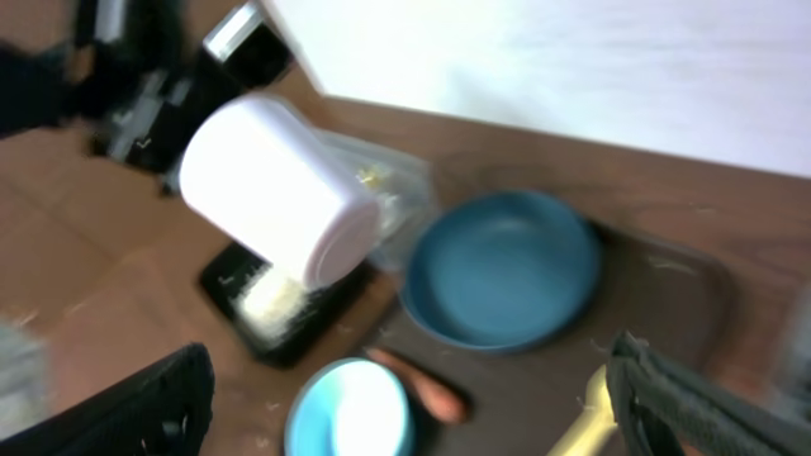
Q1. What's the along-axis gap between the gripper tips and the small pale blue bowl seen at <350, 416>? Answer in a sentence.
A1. In the pointing direction, the distance still to close between the jaws and the small pale blue bowl seen at <350, 416> is 23 centimetres.

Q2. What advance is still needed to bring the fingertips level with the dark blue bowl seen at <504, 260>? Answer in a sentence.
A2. Along where the gripper points, the separation between its tips and the dark blue bowl seen at <504, 260> is 35 centimetres.

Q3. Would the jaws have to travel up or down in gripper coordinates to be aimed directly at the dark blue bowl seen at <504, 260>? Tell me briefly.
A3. The gripper should go down.

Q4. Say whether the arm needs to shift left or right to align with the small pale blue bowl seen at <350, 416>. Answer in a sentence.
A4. With respect to the fingers, the small pale blue bowl seen at <350, 416> is located on the left.

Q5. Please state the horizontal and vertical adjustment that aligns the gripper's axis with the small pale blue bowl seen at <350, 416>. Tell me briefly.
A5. The gripper should go 5 centimetres left and 29 centimetres down.

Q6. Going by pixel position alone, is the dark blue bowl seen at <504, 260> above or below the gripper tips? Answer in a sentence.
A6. The dark blue bowl seen at <504, 260> appears above the gripper tips in the 2D image.

